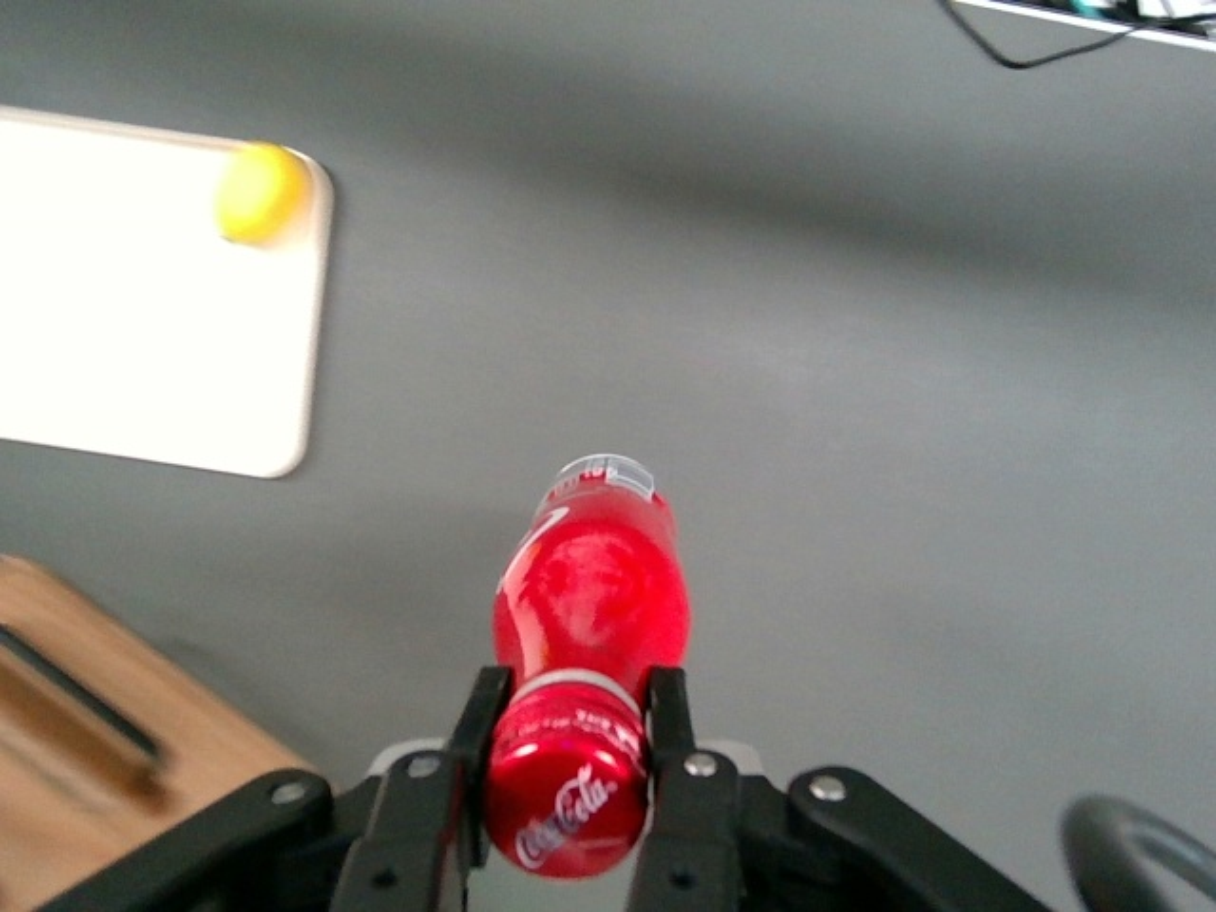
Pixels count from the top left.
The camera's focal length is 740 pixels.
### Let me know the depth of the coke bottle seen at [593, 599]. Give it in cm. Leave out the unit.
15.8

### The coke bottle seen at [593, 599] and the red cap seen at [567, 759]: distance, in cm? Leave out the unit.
4.9

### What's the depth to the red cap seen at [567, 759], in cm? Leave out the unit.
11.1

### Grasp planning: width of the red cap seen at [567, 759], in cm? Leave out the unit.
2.5

